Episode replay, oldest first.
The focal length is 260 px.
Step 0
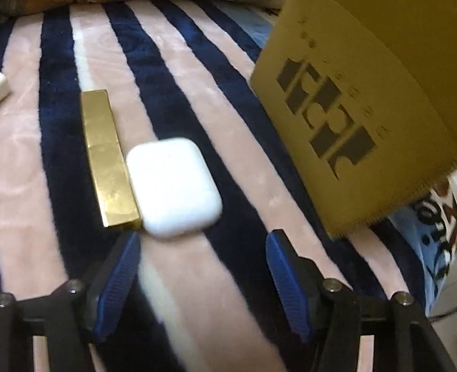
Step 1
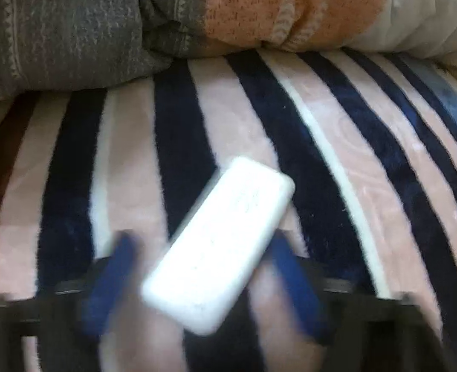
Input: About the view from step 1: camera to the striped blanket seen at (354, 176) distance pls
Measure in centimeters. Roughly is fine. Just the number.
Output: 15
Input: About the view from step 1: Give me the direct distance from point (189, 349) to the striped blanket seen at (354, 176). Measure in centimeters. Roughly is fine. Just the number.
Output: 13
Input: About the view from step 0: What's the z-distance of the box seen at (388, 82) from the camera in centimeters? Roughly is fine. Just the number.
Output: 11
